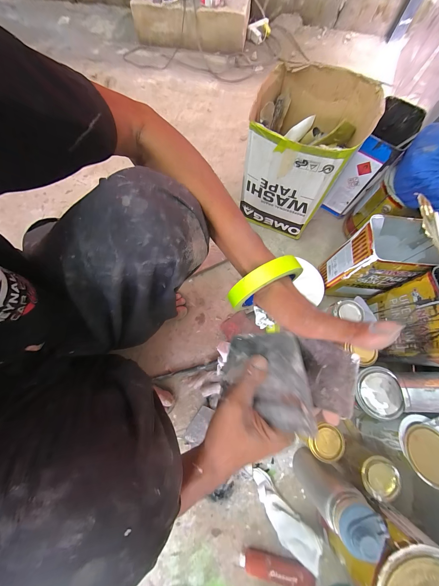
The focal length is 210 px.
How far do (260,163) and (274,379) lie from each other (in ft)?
1.581

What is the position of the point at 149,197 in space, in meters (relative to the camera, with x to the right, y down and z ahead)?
(-0.062, -0.085, 0.187)

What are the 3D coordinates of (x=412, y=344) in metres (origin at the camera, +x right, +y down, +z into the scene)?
(0.393, 0.105, 0.433)

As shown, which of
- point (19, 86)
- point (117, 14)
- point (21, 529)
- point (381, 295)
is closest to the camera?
point (21, 529)

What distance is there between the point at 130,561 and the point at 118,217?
0.828ft

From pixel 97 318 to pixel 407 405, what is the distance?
0.582 meters

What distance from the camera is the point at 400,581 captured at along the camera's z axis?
1.008ft

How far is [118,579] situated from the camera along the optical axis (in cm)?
13.7

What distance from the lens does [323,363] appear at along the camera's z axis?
0.727ft

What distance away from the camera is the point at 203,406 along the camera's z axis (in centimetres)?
55.1

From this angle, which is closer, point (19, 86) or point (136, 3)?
point (19, 86)

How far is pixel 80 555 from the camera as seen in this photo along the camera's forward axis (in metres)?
0.124

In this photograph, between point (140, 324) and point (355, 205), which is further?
point (355, 205)

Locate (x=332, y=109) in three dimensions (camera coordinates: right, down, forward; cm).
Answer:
(27.8, -45.4, 52.6)

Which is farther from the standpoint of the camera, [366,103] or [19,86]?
[366,103]

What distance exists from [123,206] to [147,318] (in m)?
0.153

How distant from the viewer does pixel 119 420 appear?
190 millimetres

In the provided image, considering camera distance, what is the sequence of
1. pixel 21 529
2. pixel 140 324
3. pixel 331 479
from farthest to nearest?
pixel 331 479
pixel 140 324
pixel 21 529

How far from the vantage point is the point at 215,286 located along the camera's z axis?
65.9 centimetres

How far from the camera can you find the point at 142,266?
0.654ft

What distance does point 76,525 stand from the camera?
12.7 centimetres

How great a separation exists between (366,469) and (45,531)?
1.770 ft

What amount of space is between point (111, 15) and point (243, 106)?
794 mm
